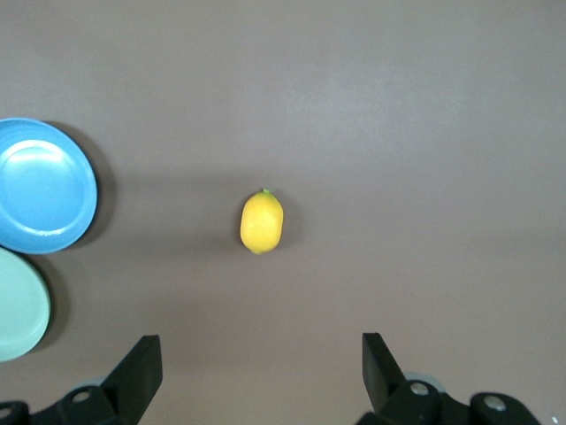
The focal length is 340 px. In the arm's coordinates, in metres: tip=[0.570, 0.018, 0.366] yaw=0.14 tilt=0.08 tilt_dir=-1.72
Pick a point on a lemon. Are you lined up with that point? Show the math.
Lemon: at (262, 216)
Where the gripper would land: (280, 212)
Offset right in the picture ≈ -0.025 m
Offset up in the picture ≈ -0.003 m
Picture right, in the arm's axes = (cos(yaw), sin(yaw)) = (cos(0.14), sin(0.14)) = (0.990, 0.140)
Picture up, in the arm's axes = (-sin(yaw), cos(yaw)) = (-0.140, 0.990)
Move = offset right * picture right + offset up * picture up = -0.025 * (0.990, 0.140) + (-0.003) * (-0.140, 0.990) = (-0.024, -0.006) m
Goal = tip + move = (0.570, 0.018) + (-0.024, -0.006) = (0.546, 0.012) m
Distance to move = sqrt((-0.024)^2 + (-0.006)^2) = 0.025 m
Lined up (within 0.02 m)? 0.025 >= 0.02, so no
